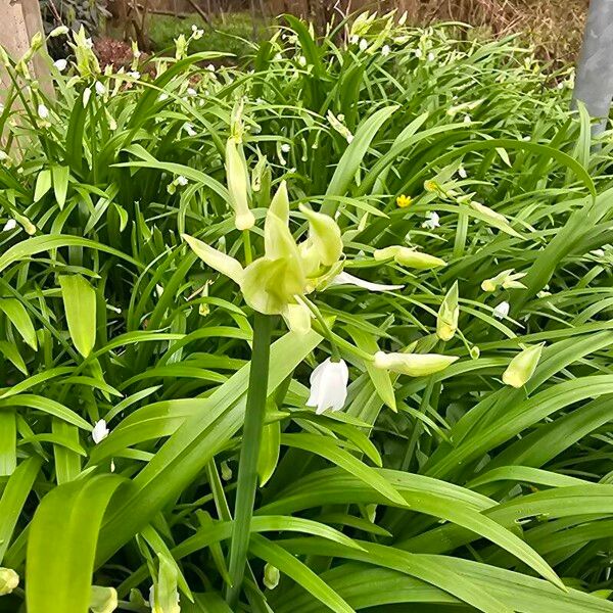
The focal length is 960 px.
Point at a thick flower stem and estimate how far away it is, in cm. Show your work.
Pixel: (248, 456)
Edges: (232, 609), (265, 315)
Size in pixels = sqrt((265 - 232)^2 + (609 - 315)^2) = 296 px
True size: about 11.8 cm
Depth = focal length * true size / size in pixels = 960 * 11.8 / 296 = 38.3 cm
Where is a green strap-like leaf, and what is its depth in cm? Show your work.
Pixel: (65, 545)
Edges: (45, 612), (88, 479)
Size in pixels = sqrt((88 - 45)^2 + (612 - 479)^2) = 140 px
True size: about 5.3 cm
Depth = focal length * true size / size in pixels = 960 * 5.3 / 140 = 36.3 cm
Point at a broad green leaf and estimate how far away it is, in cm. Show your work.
Pixel: (80, 312)
Edges: (73, 275), (87, 356)
Size in pixels = sqrt((87 - 73)^2 + (356 - 275)^2) = 82 px
True size: about 4.9 cm
Depth = focal length * true size / size in pixels = 960 * 4.9 / 82 = 57.4 cm
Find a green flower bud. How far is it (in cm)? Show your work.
Pixel: (238, 185)
Edges: (231, 137), (244, 229)
Size in pixels = sqrt((244 - 231)^2 + (229 - 137)^2) = 93 px
True size: about 3.4 cm
Depth = focal length * true size / size in pixels = 960 * 3.4 / 93 = 35.1 cm
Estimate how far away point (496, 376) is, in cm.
60.5
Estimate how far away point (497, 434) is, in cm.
50.4
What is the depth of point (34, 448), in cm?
51.6
